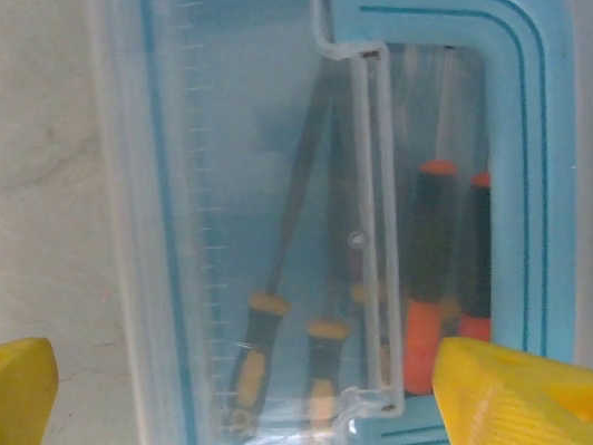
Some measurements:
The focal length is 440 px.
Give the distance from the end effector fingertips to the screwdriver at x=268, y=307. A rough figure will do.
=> 15 centimetres.
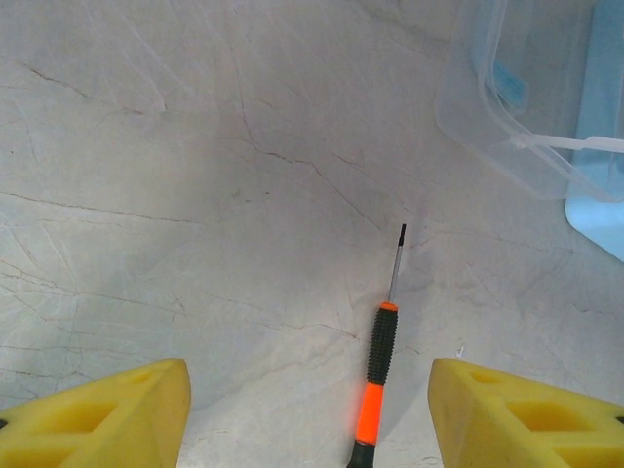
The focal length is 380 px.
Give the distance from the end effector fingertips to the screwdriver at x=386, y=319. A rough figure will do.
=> 14 centimetres.
